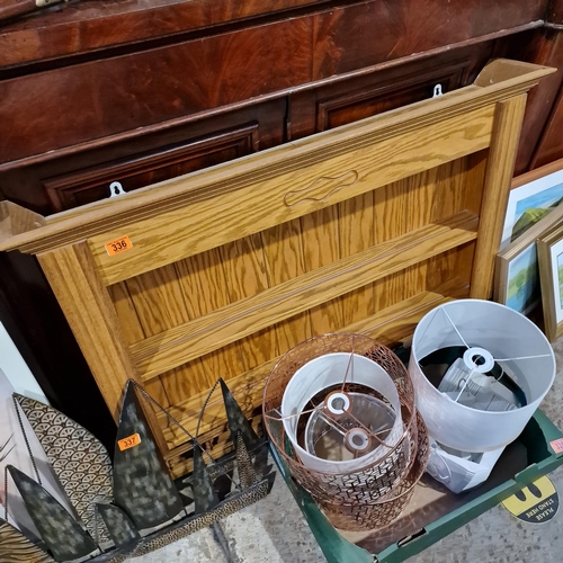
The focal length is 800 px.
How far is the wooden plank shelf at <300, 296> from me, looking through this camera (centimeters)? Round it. It's about 178 cm away.
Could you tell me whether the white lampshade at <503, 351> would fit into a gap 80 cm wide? yes
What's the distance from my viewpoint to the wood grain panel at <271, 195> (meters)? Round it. About 1.56 m from the camera.
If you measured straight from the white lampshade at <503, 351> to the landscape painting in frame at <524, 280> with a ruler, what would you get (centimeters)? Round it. Roughly 26 cm in a straight line.
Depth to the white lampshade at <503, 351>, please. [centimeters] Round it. Depth: 196 cm.
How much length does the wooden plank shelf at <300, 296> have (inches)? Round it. Approximately 32 in.
